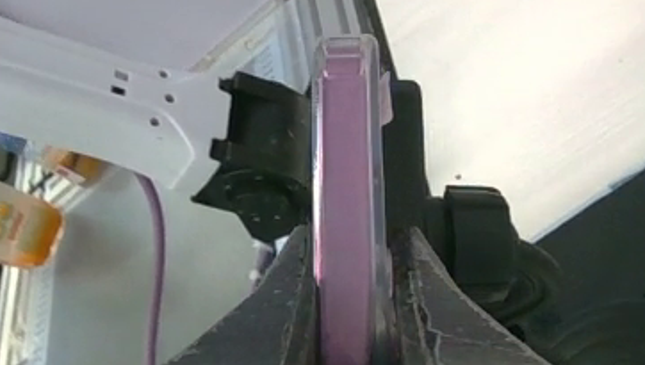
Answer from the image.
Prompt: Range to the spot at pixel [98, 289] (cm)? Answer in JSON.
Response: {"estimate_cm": 81.1}

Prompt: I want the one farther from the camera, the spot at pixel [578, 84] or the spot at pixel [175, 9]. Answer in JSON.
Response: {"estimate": "spot at pixel [175, 9]"}

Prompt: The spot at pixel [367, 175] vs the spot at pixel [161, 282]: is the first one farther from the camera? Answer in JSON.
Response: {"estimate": false}

